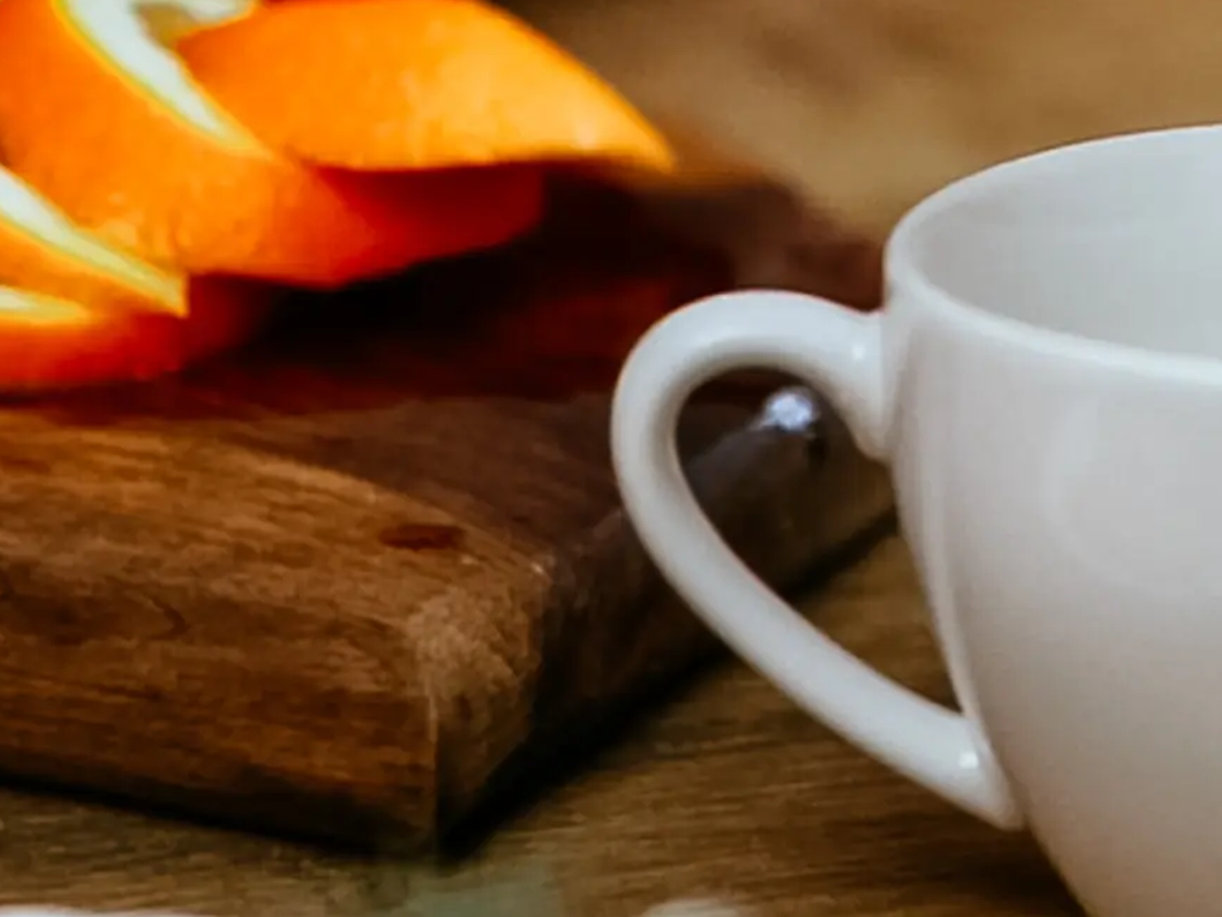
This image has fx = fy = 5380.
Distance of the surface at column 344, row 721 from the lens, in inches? ~20 in.
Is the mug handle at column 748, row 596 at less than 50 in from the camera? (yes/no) Yes.
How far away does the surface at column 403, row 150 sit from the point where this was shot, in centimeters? ~59 cm.
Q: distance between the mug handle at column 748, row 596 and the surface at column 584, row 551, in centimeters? ~4 cm.
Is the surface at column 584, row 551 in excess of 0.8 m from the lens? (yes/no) No.
